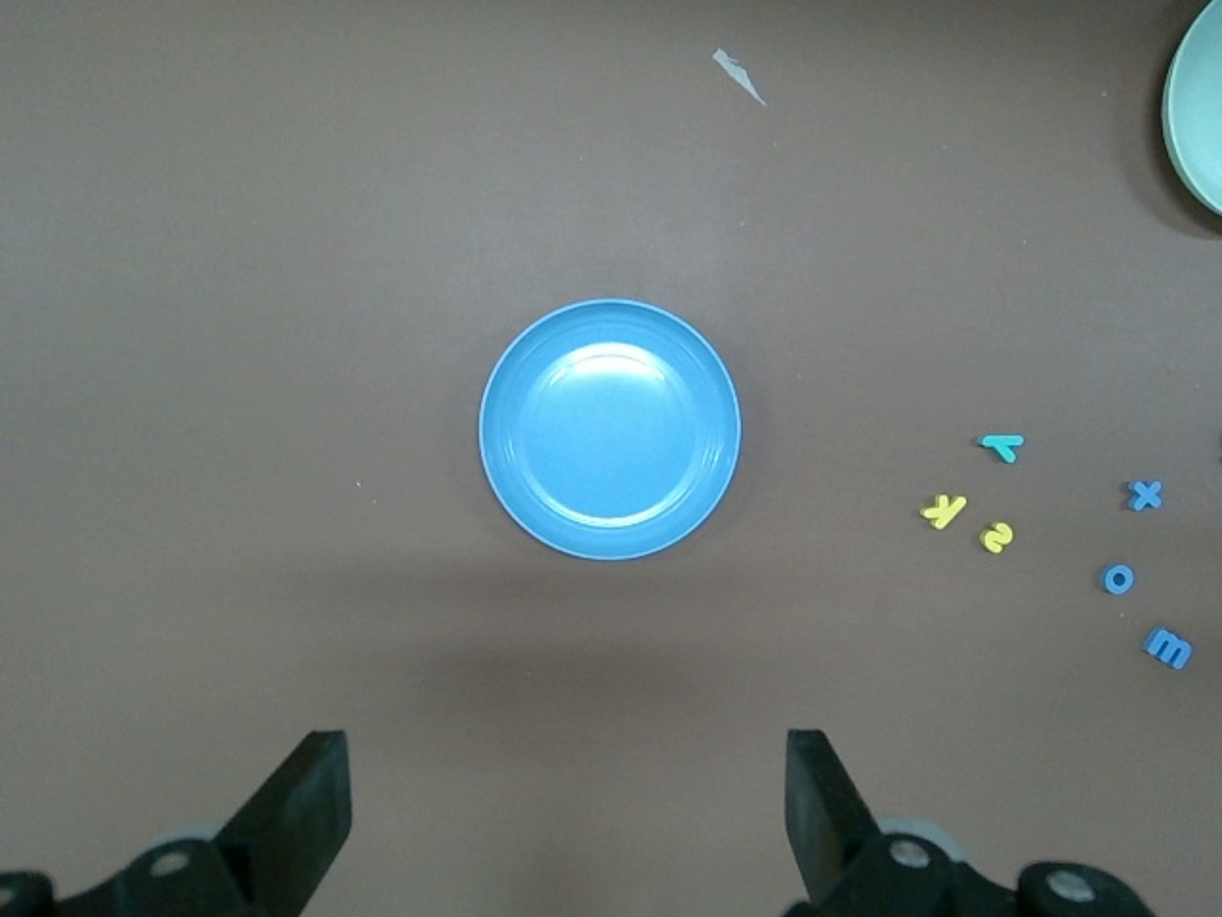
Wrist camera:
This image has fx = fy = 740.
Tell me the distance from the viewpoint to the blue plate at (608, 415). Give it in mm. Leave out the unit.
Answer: 576
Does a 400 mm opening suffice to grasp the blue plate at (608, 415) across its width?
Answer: yes
